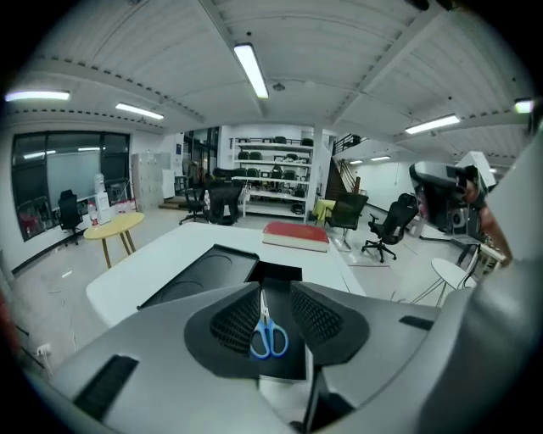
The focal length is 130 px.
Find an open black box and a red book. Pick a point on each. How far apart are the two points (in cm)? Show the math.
Open black box: pixel (281, 276), depth ≈ 33.8 cm
Red book: pixel (296, 235), depth ≈ 52.5 cm
Difference across the image ≈ 11.9 cm
Depth difference = 52.5 − 33.8 = 18.7 cm
Straight-line distance = √(difference across the image² + depth difference²) = √(11.9² + 18.7²) = 22.2 cm
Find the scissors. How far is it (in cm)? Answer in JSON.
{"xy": [267, 334], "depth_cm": 19.8}
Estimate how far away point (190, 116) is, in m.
2.595
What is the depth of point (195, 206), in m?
2.470
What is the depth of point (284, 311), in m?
0.257
